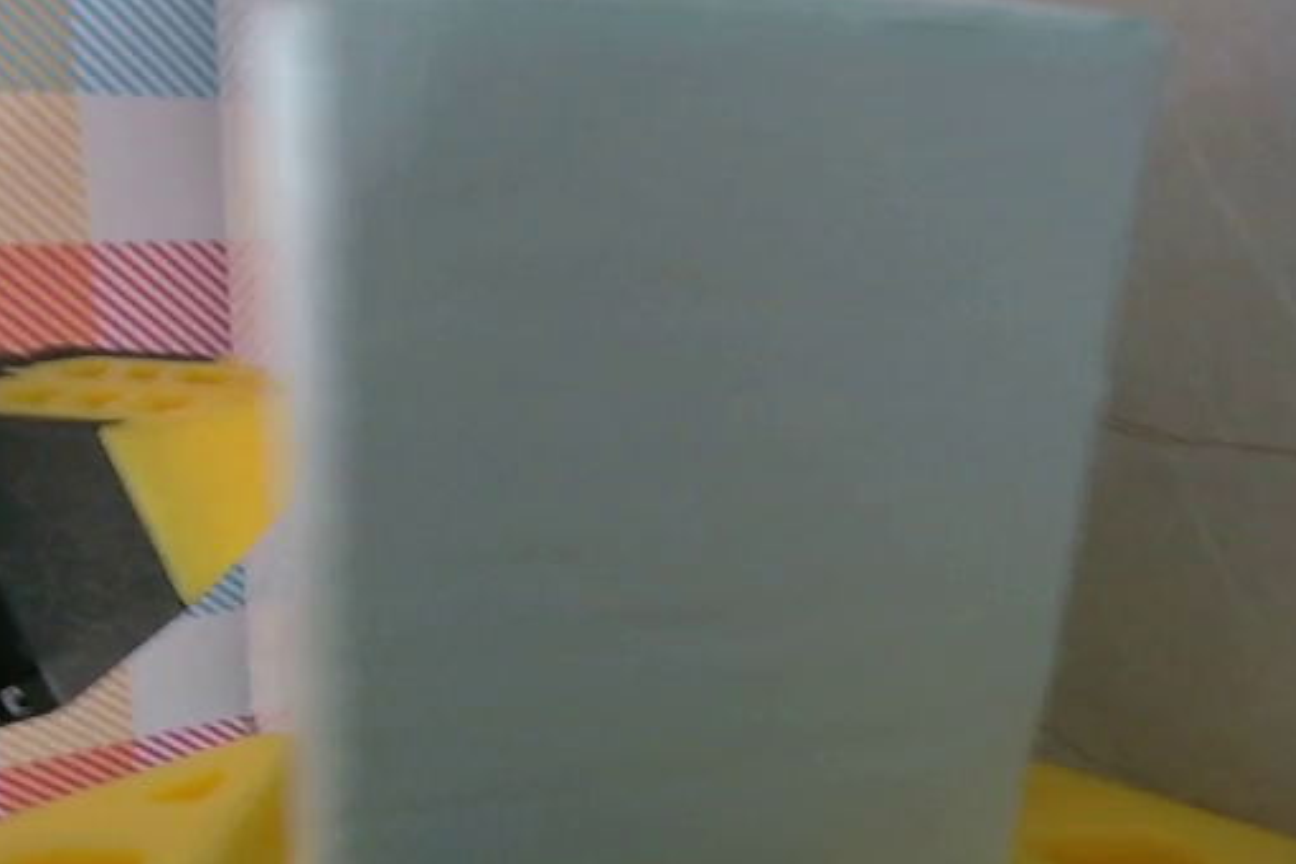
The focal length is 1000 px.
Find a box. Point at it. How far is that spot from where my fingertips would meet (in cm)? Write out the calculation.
Where the fingertips would meet: at (583, 781), depth ≈ 9.3 cm
Box: at (682, 504), depth ≈ 5.6 cm
Forward = object depth - fingertip depth = 5.6 - 9.3 = -3.7 cm
Right of the fingertips ≈ 0.5 cm
Down from the fingertips ≈ -3.0 cm
Distance = √(forward² + right² + down²) = √((-3.7)² + 0.5² + (-3.0)²) = 4.8 cm
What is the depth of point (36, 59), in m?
0.567
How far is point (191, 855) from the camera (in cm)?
6.8
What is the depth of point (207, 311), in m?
0.644
